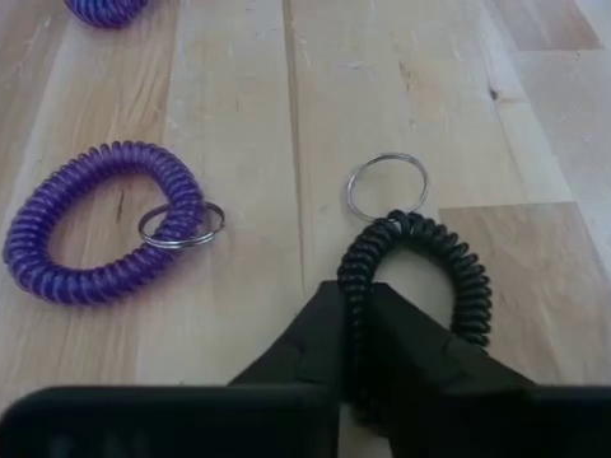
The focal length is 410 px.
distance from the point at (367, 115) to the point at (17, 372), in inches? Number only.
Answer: 5.0
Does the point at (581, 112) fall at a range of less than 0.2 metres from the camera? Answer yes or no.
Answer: Yes.
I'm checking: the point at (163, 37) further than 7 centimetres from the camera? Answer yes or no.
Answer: Yes.
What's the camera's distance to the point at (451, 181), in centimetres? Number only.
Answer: 13.2
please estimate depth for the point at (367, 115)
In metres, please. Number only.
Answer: 0.144
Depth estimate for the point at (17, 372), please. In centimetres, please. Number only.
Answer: 10.5
